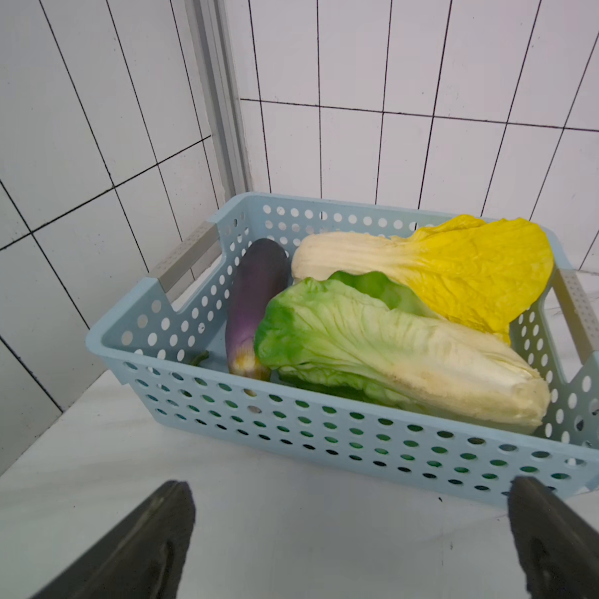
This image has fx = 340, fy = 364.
Is it the light blue perforated basket seen at [445, 456] or the aubergine seen at [259, 283] that's closer to the gripper fingers? Answer: the light blue perforated basket
